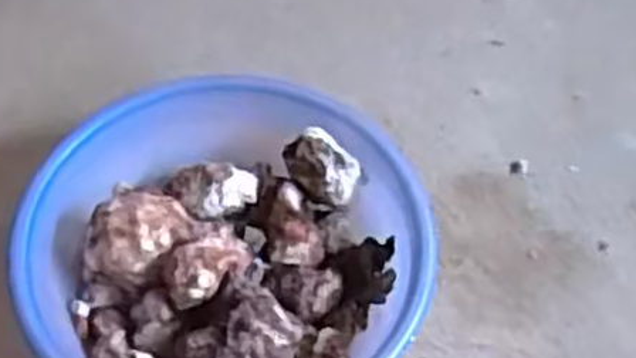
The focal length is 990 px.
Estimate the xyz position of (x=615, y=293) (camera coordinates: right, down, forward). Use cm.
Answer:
(25.0, 9.6, 82.3)

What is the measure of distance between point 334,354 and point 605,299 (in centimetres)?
24.2

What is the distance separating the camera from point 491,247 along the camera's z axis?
84.7cm

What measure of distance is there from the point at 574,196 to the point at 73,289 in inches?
17.28

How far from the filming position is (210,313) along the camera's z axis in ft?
2.385

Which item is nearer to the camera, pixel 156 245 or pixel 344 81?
pixel 156 245

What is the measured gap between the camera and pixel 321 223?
0.826 m

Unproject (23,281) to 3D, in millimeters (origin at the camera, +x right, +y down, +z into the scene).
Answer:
(-220, 77, 746)

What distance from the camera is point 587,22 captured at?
3.205 ft

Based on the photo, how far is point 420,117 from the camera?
36.47 inches

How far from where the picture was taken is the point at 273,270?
793 mm

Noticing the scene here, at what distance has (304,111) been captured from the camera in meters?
0.828

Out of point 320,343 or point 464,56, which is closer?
point 320,343

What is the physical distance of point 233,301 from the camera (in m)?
0.723

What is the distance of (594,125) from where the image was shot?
917mm

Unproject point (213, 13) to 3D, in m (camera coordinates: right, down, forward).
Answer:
(-0.101, -0.160, 0.985)

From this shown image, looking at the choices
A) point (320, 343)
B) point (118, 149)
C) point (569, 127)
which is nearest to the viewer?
point (320, 343)

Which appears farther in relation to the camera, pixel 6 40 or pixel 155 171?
pixel 6 40

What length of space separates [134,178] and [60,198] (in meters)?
0.072

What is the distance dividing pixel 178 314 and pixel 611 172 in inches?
16.12

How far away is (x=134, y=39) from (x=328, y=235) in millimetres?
284

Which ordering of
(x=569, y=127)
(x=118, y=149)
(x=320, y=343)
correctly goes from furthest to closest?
(x=569, y=127) → (x=118, y=149) → (x=320, y=343)

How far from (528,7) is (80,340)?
0.545 m
